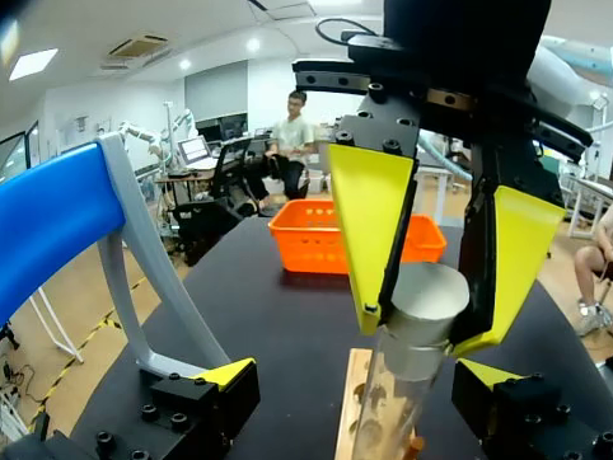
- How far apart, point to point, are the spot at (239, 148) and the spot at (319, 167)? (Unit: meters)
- about 2.303 meters
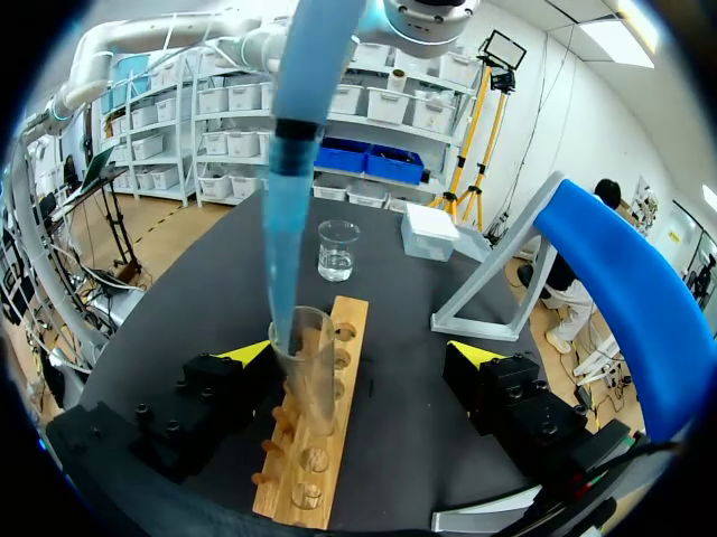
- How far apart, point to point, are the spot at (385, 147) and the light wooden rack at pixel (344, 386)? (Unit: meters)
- about 2.200 meters
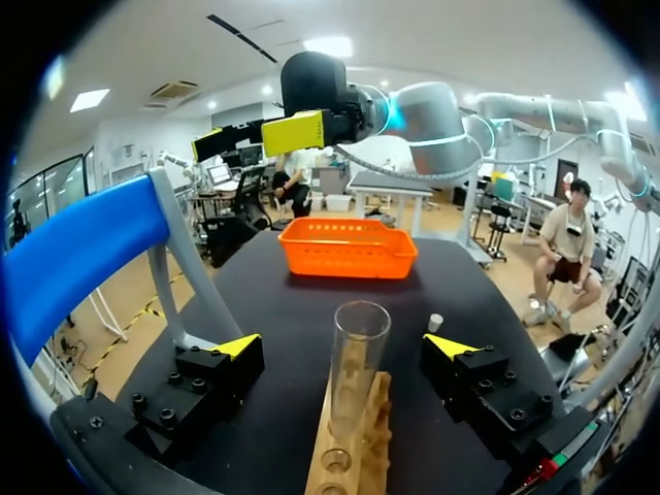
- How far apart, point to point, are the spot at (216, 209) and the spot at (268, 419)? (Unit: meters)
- about 1.985 meters
